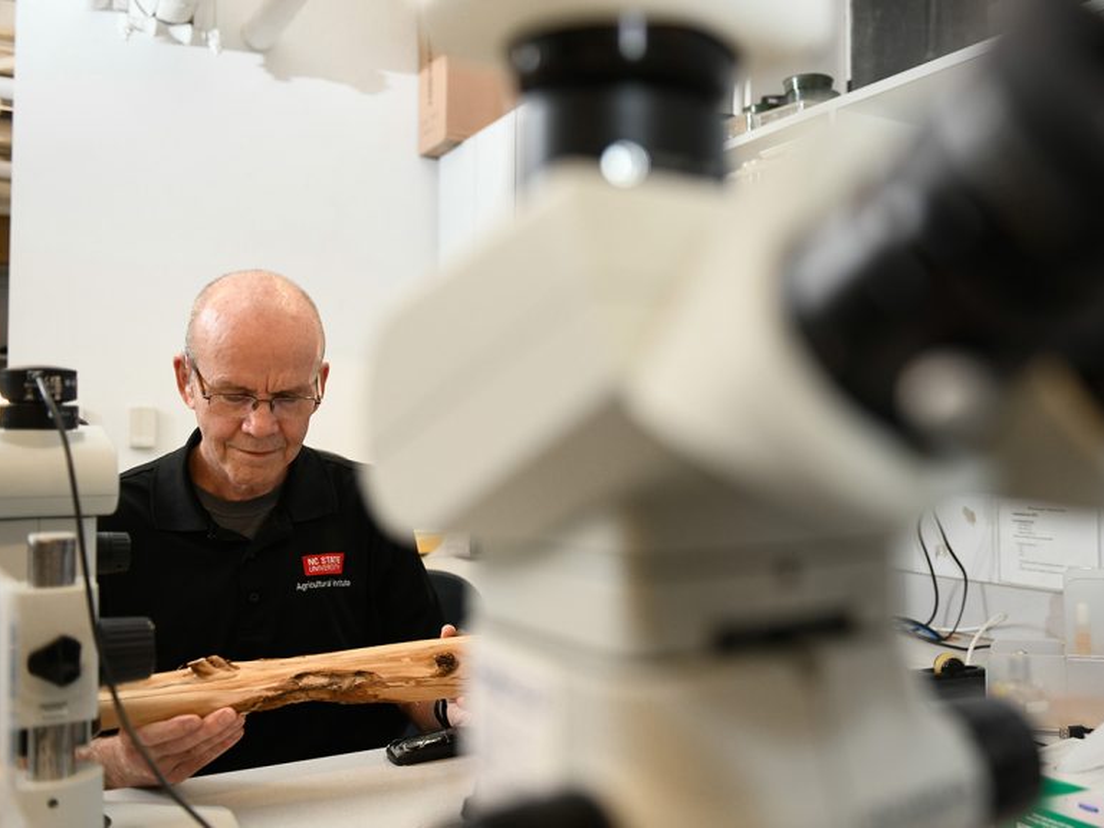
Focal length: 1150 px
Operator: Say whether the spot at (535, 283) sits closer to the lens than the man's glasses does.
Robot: yes
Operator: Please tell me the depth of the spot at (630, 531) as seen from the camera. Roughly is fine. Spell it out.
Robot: four hundred sixty-eight millimetres
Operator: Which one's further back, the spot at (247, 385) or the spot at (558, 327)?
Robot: the spot at (247, 385)
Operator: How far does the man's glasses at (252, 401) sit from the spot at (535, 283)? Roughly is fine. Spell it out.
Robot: one thousand fifty-one millimetres
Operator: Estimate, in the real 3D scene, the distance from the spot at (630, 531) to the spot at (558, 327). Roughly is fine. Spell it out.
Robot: eighty-eight millimetres
